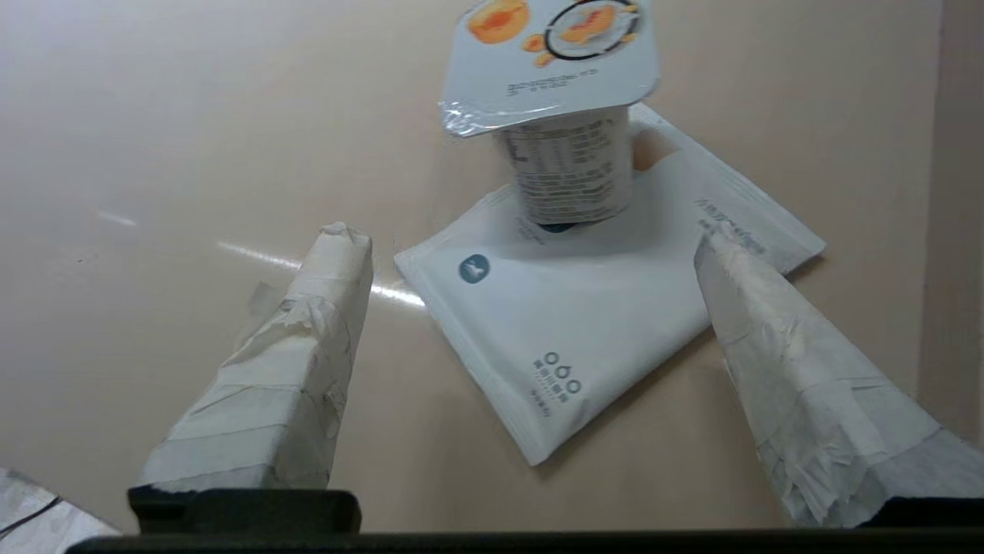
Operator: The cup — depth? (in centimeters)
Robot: 16.1
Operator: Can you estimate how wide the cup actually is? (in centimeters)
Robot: 4.2
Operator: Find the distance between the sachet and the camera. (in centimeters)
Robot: 17.5
